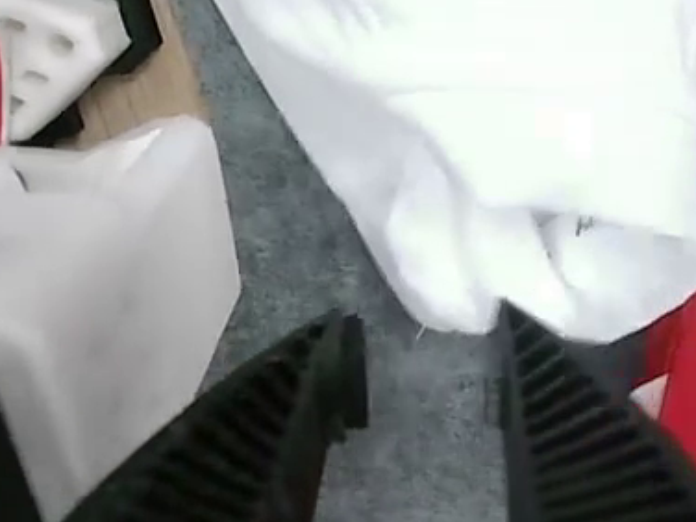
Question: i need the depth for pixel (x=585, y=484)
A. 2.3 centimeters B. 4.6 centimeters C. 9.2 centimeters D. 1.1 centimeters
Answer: C

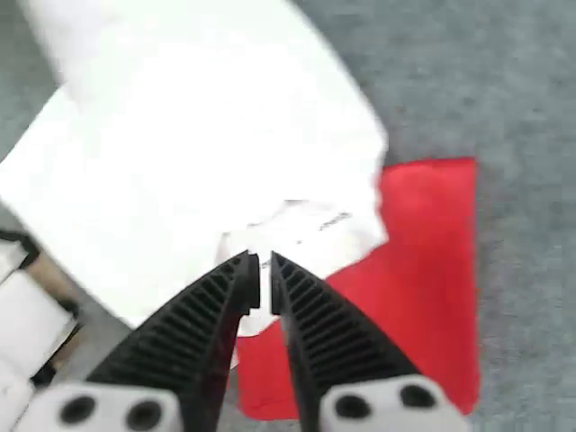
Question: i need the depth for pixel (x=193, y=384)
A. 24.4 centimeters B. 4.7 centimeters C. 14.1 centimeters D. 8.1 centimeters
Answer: D

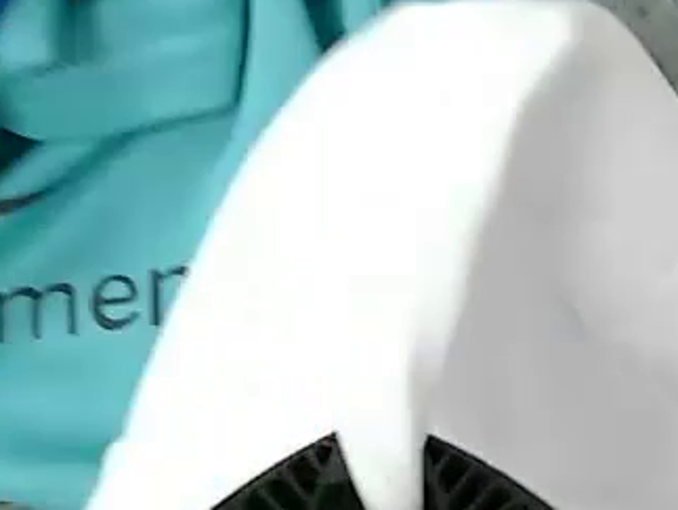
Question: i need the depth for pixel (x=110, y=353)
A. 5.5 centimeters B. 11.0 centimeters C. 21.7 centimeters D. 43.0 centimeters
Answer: C

